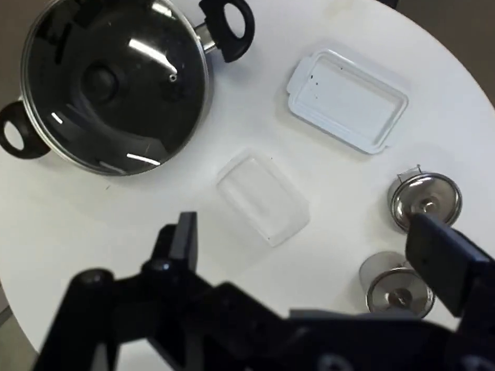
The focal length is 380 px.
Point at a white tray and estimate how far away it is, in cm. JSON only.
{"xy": [349, 101], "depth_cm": 57.5}
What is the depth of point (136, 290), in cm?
11.2
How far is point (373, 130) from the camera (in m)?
0.582
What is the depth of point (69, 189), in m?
0.676
